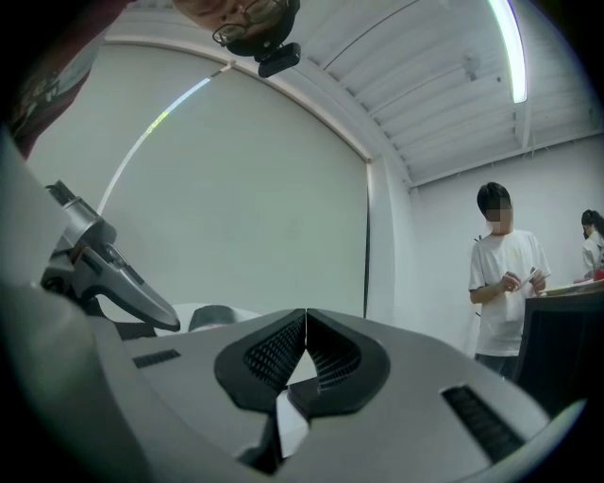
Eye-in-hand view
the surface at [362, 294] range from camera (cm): 108
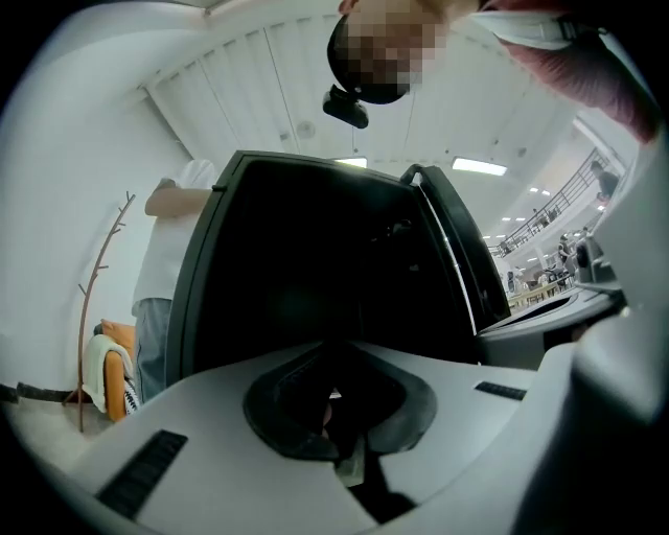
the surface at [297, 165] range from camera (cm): 23
